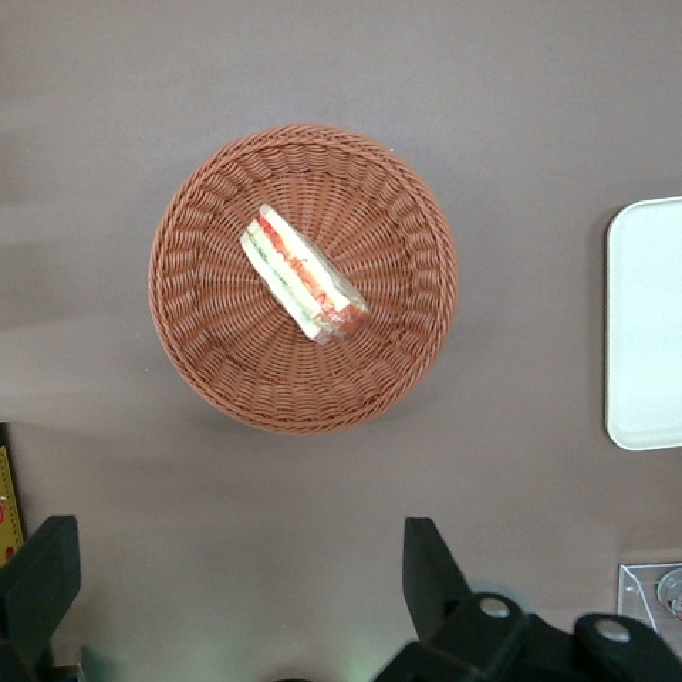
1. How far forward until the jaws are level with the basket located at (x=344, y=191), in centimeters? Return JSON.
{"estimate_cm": 41}
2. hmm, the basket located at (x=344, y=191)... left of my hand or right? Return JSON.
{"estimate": "right"}
